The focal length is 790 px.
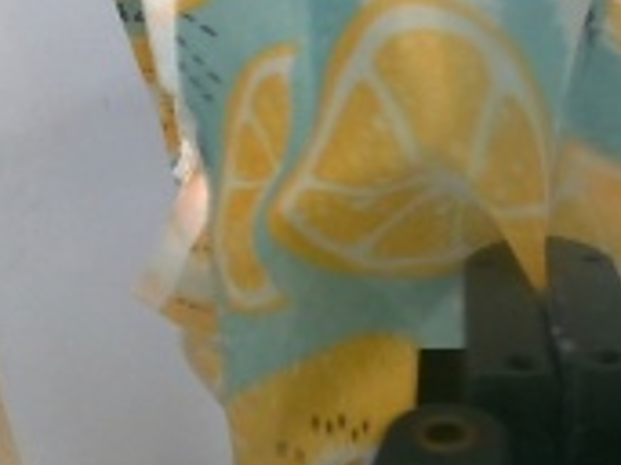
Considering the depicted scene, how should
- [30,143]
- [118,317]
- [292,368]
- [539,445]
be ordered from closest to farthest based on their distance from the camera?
[539,445] → [292,368] → [118,317] → [30,143]

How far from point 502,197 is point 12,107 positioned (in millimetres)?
408

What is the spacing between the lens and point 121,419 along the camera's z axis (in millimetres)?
370

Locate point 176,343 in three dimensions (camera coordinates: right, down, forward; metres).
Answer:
(-0.059, 0.050, 0.374)

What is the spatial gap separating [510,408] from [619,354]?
0.042ft

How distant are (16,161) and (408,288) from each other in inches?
14.75

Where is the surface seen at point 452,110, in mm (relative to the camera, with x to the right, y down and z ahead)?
(17, -14, 93)

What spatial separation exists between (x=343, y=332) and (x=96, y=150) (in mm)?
340

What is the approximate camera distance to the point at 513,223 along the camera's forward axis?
104 millimetres

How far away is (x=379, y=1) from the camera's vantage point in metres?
0.09

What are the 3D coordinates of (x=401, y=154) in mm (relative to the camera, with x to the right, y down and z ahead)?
(11, -9, 94)

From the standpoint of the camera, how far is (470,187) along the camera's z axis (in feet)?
0.33

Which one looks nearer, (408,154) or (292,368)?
(408,154)

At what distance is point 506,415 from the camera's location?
7.8 cm

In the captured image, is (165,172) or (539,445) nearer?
(539,445)

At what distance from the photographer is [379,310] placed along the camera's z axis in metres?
0.12

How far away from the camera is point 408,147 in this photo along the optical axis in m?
0.09

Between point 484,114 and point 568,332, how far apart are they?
1.14 inches

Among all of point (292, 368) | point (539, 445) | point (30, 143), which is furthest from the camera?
point (30, 143)

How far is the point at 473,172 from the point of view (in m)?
0.10

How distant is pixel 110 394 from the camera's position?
1.238ft

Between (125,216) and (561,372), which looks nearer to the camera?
(561,372)

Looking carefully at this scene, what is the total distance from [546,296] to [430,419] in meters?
0.03
